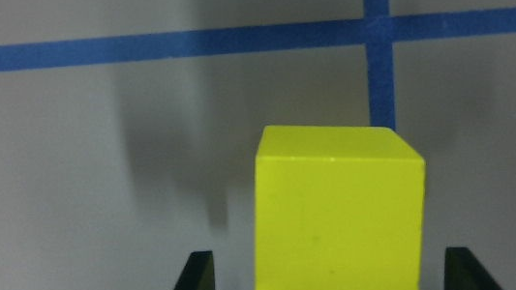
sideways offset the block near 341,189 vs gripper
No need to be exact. right by 2 mm
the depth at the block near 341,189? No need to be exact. 131 mm
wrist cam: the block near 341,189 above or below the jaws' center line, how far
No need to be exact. up by 36 mm
